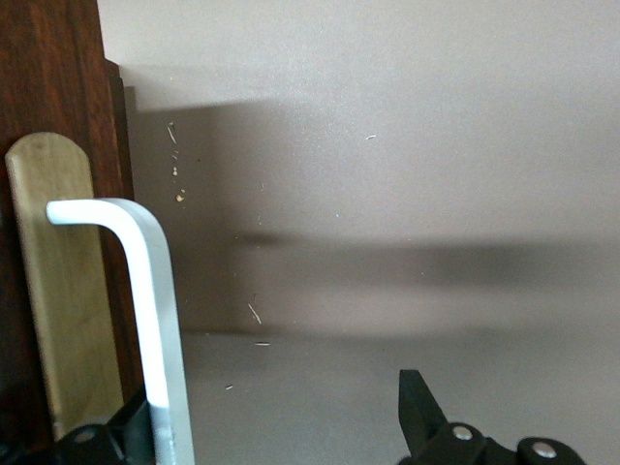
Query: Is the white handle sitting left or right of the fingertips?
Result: left
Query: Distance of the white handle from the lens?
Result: 11.7 centimeters
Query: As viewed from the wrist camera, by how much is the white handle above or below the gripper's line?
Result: up: 6.8 centimeters
